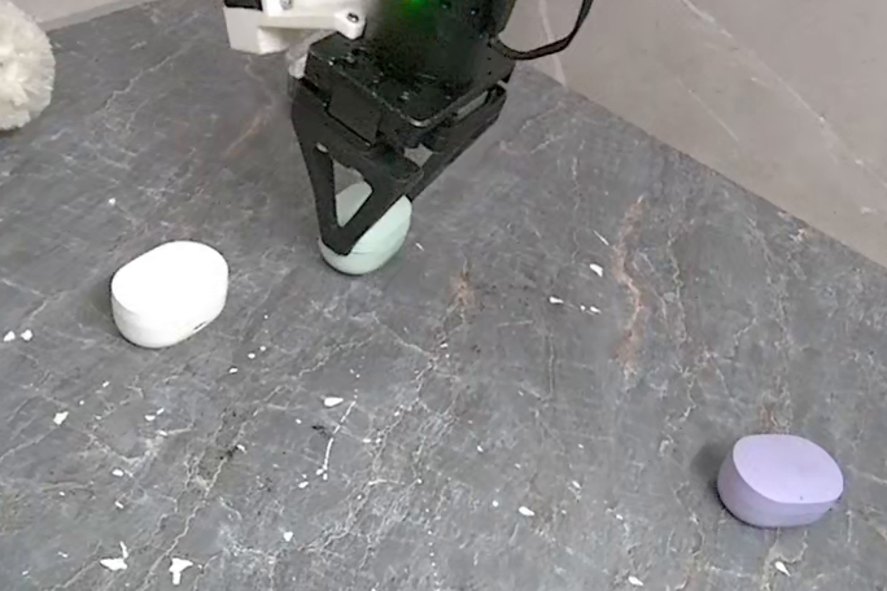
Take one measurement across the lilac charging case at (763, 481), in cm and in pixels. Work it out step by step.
Physical size ≈ 6.4 cm
Edge pixels: (717, 481), (843, 481)
Apparent size = 843 - 717 = 126 px
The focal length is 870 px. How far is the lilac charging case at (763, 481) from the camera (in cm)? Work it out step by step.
Depth = focal length · physical size / apparent size = 870 · 6.4 / 126 = 44.2 cm
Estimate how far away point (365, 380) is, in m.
0.440
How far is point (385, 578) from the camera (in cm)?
36.7
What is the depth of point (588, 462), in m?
0.436
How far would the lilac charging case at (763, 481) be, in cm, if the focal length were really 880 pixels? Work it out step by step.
Depth = focal length · physical size / apparent size = 880 · 6.4 / 126 = 44.7 cm
